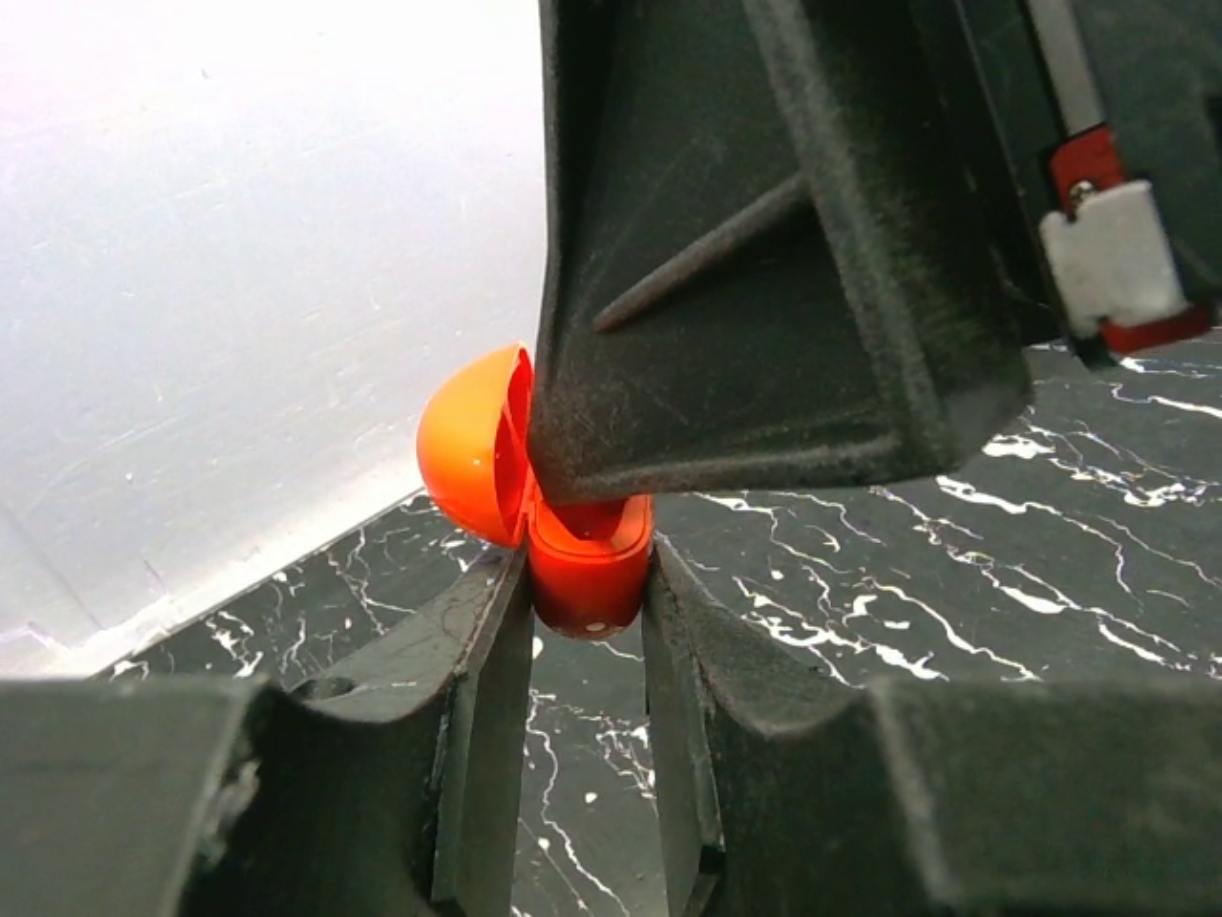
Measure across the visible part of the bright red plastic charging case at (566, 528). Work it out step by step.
Real size: about 5.0 cm
Edge pixels: (445, 385), (637, 612)
Size in the image = sqrt((637 - 445)^2 + (612 - 385)^2) = 297 px
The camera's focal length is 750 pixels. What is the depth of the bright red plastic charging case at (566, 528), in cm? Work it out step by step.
Distance from the camera = focal length * real size / size in the image = 750 * 5.0 / 297 = 12.6 cm
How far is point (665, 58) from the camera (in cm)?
7.7
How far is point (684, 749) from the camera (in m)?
0.07
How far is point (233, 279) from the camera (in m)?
0.47
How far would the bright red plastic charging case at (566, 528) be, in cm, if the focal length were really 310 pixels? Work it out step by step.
Distance from the camera = focal length * real size / size in the image = 310 * 5.0 / 297 = 5.2 cm
